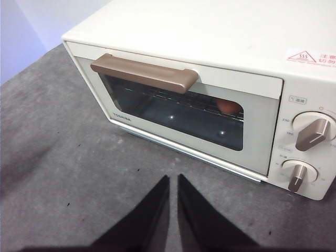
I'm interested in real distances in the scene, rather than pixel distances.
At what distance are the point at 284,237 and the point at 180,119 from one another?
23.7 centimetres

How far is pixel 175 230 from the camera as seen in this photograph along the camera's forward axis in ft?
1.06

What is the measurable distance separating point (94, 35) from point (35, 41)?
120.0cm

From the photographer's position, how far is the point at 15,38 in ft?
3.91

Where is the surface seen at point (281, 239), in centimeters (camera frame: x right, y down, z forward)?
(13.4, 14.1, 29.2)

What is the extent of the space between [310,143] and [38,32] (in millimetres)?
1421

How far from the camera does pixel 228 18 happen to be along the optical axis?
0.874ft

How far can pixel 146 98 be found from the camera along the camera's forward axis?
479mm

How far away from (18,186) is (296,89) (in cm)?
46.3

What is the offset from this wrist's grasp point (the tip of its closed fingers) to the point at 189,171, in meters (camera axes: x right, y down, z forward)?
(0.026, 0.045, 0.257)

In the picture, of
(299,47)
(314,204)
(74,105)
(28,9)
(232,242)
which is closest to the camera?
(232,242)

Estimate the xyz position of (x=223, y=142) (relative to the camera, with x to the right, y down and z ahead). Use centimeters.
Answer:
(7.0, 2.3, 31.9)

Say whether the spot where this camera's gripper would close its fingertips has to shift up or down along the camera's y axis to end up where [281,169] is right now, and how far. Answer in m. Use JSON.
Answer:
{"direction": "down", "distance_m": 0.022}

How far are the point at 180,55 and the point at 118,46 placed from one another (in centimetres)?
8.4

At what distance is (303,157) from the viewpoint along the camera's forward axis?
0.805ft

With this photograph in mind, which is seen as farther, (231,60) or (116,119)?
(116,119)

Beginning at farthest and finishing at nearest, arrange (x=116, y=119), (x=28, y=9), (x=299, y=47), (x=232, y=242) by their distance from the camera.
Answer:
(x=28, y=9)
(x=116, y=119)
(x=299, y=47)
(x=232, y=242)

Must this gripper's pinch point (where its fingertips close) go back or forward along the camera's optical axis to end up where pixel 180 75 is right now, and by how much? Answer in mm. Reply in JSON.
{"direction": "forward", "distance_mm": 114}

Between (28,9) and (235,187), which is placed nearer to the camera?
(235,187)

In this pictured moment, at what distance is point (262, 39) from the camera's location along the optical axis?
0.744 feet

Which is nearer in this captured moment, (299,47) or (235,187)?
(299,47)

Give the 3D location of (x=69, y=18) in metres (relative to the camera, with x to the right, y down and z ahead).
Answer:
(-0.456, -0.477, 1.057)

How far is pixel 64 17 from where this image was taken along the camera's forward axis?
107.0 centimetres

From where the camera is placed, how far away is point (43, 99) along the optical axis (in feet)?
1.95

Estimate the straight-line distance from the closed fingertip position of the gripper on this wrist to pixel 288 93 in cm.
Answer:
13.7

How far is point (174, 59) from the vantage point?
9.54 inches

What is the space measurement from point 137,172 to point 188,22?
24.5cm
